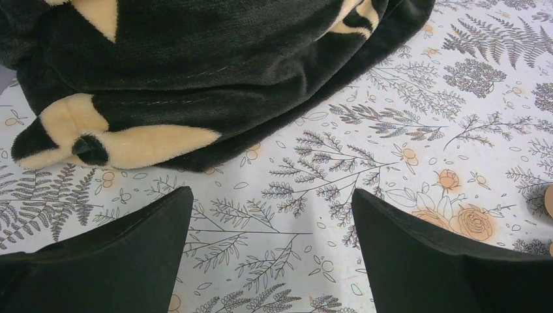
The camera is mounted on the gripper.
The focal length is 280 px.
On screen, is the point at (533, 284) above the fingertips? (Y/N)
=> N.
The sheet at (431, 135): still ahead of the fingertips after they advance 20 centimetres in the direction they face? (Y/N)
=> N
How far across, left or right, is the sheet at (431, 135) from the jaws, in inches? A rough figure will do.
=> My estimate is 6 inches right.
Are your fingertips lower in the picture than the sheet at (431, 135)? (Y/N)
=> Y.
